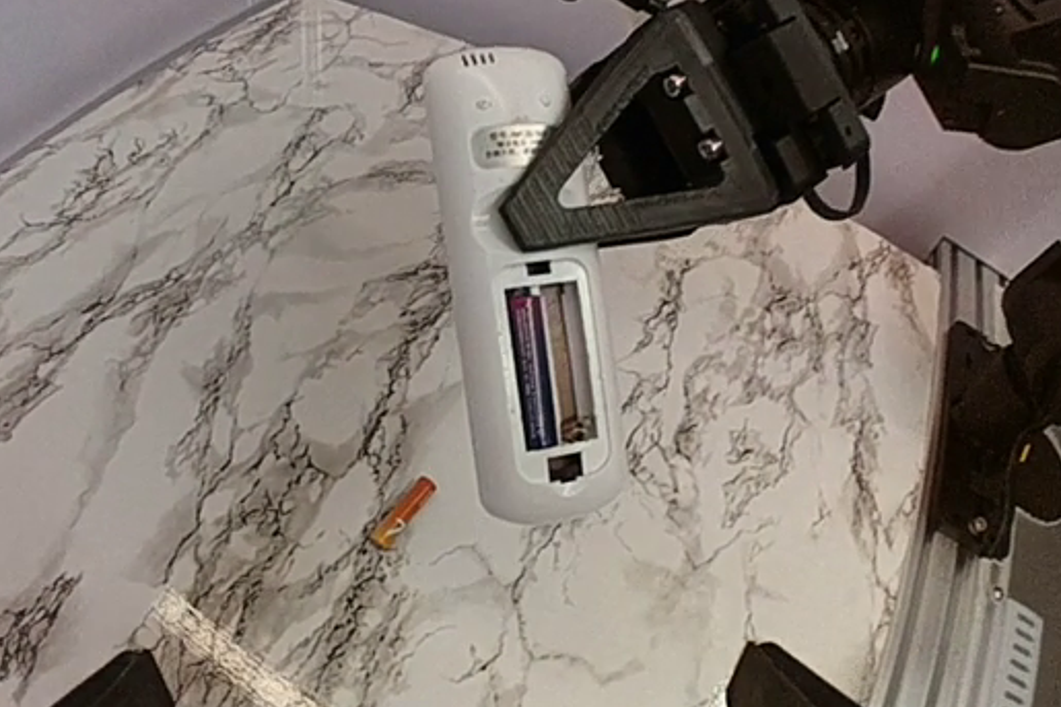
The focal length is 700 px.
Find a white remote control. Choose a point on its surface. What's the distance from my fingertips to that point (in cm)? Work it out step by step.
Where the fingertips would meet: at (448, 697), depth ≈ 9.3 cm
White remote control: at (532, 322), depth ≈ 19.3 cm
Ahead = object depth − fingertip depth = 19.3 − 9.3 = 10.0 cm
Right of the fingertips ≈ 2.4 cm
Down from the fingertips ≈ -5.7 cm
Total distance = √(ahead² + right² + down²) = √(10.0² + 2.4² + (-5.7)²) = 11.8 cm
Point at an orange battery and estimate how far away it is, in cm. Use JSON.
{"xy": [413, 501], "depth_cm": 33.9}
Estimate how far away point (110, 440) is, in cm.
35.3
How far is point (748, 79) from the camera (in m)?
0.180
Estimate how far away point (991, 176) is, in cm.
46.4
